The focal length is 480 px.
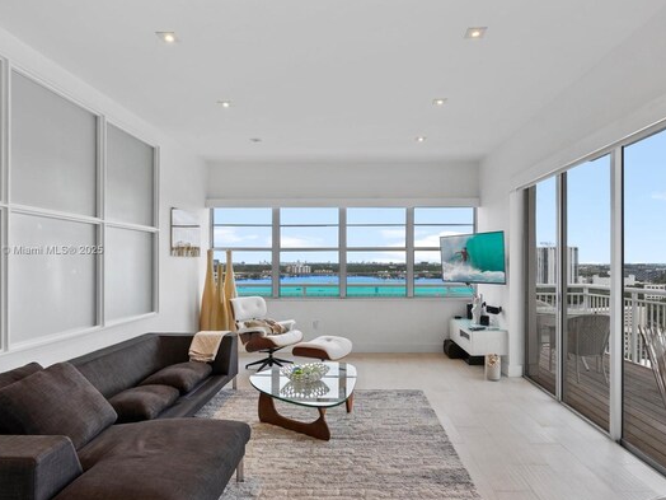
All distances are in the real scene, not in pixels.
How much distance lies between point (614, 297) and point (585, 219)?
0.77m

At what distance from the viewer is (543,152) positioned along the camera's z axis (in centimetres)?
437

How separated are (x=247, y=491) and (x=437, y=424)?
66.4 inches

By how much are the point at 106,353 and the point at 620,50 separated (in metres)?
4.14

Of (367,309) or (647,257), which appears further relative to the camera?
(367,309)

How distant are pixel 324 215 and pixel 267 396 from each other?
3.66 m

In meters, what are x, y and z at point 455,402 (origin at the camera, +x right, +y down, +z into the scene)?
(1.13, 1.41, 4.38)

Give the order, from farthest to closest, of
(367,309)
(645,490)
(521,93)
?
(367,309), (521,93), (645,490)

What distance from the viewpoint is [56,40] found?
121 inches

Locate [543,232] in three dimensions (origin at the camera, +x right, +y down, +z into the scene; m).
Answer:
(2.09, -0.18, 4.68)

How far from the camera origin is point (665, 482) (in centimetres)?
270

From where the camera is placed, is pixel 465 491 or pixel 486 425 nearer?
pixel 465 491

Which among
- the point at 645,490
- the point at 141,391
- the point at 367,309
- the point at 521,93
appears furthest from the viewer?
the point at 367,309

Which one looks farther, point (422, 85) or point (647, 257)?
point (422, 85)

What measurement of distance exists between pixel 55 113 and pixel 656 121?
3.92 m

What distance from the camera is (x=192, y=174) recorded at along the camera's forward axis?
6.24 metres

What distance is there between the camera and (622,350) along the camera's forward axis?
3255mm

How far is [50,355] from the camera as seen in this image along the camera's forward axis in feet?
11.0

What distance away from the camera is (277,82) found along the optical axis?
3.77 meters

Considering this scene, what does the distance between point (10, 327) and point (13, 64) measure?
5.31 feet

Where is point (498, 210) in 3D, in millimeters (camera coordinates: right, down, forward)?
(2042, -484, 5817)

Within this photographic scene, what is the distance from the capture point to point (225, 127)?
5093 millimetres

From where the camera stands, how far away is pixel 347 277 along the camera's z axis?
7.04 meters
